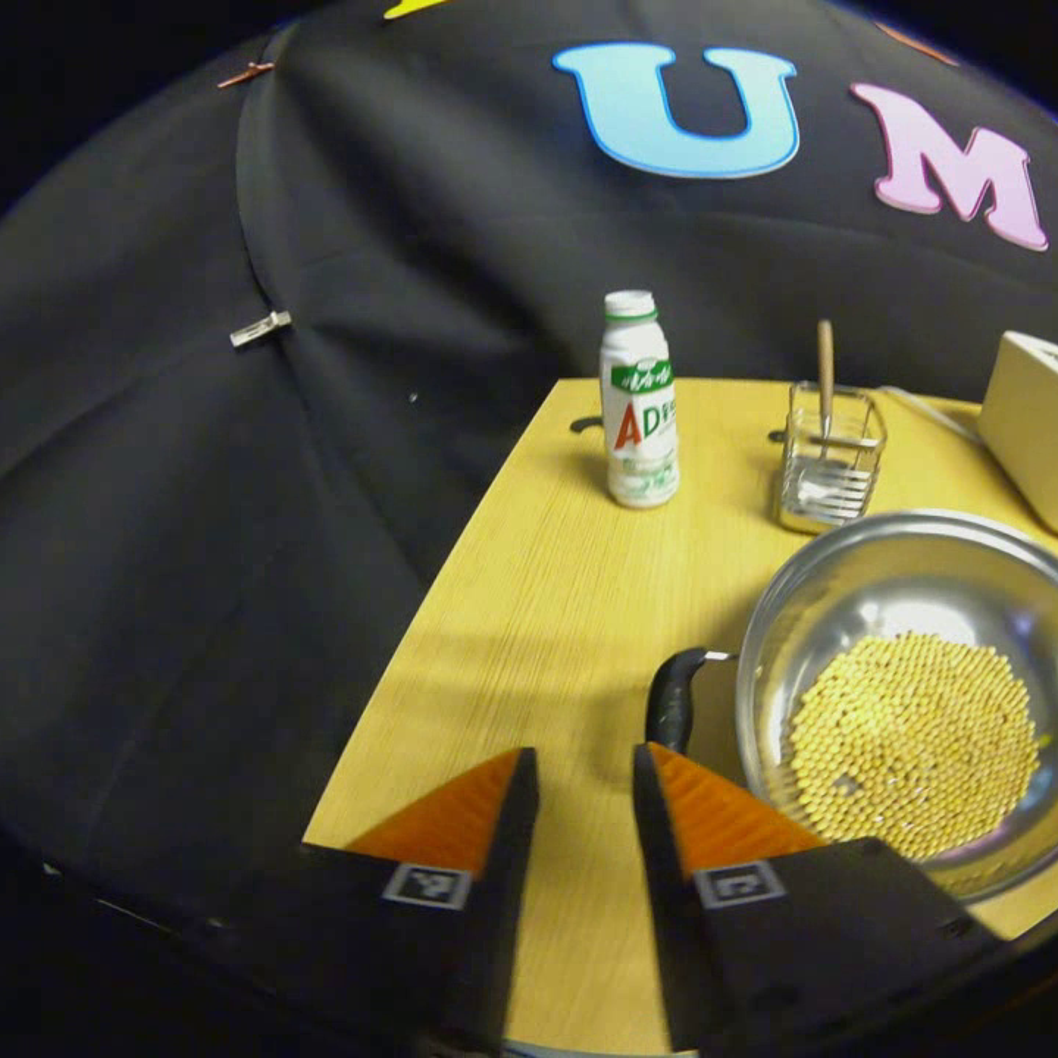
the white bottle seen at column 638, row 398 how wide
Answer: About 5.4 centimetres.
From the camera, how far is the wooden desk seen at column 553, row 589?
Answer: About 32.1 centimetres.
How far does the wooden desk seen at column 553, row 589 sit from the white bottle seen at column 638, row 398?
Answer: About 16.4 centimetres.
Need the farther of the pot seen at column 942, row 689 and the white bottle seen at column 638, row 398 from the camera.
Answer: The white bottle.
